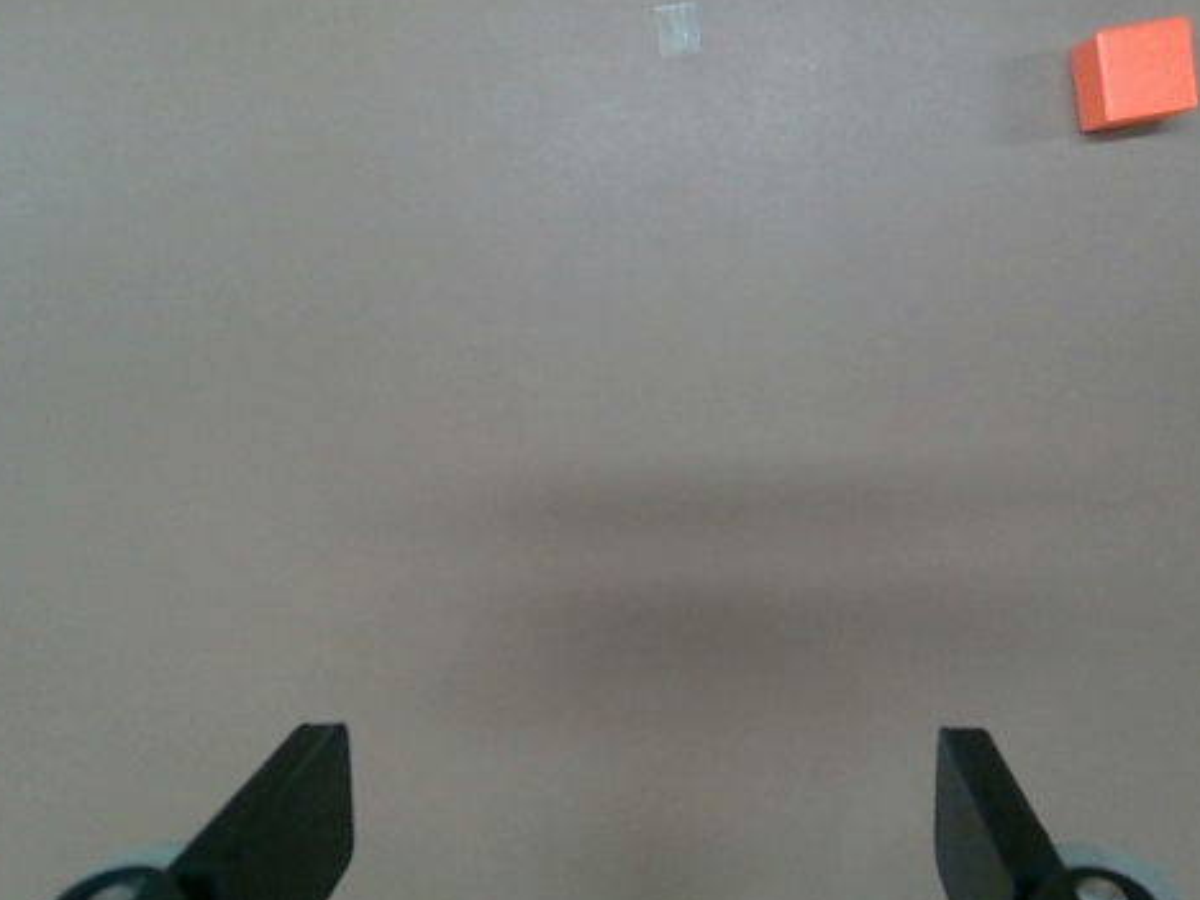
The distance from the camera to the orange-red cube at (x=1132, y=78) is 529 millimetres.
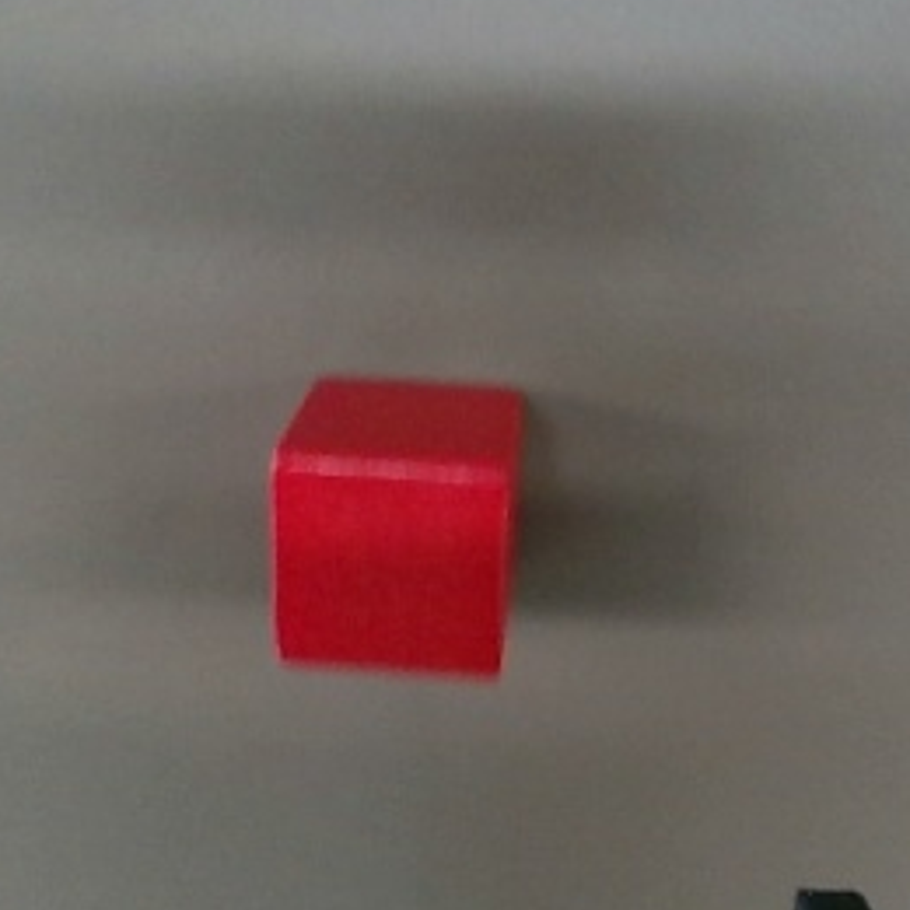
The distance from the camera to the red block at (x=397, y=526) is 268 millimetres.
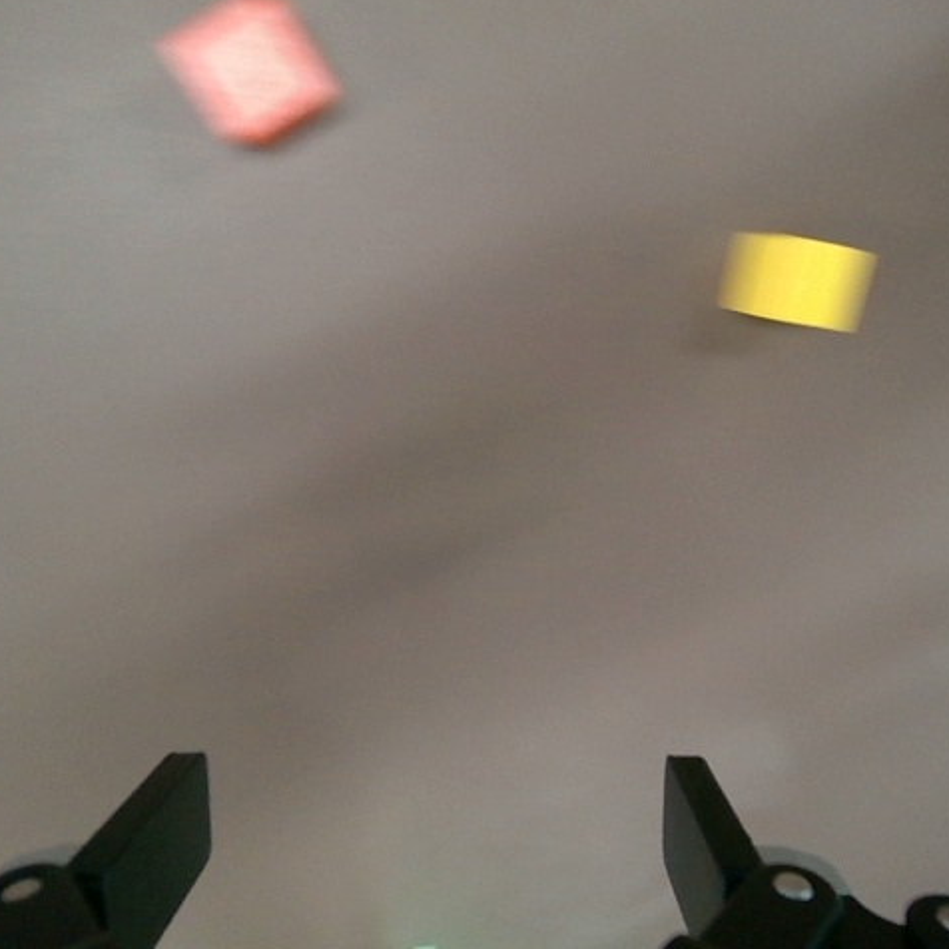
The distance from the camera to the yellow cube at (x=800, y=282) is 469 millimetres.
